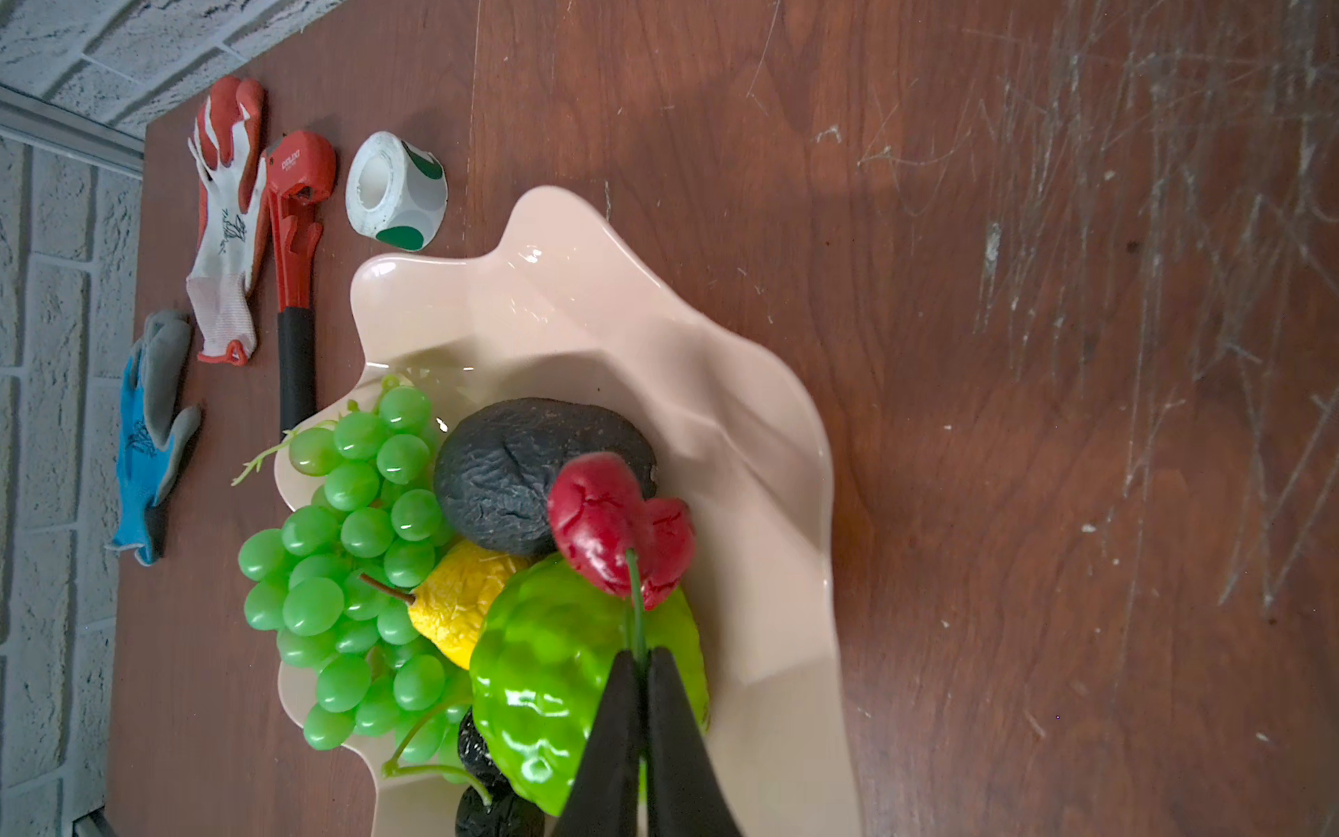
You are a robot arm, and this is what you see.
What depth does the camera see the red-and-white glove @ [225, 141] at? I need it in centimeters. About 37.8 cm
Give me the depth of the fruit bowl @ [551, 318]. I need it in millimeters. About 186 mm
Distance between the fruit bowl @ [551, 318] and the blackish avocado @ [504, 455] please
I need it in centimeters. About 5.5 cm
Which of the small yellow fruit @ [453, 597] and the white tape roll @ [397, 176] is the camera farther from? The white tape roll
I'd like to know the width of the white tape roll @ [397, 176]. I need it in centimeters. About 5.7 cm
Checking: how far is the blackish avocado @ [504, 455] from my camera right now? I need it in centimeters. About 16.2 cm
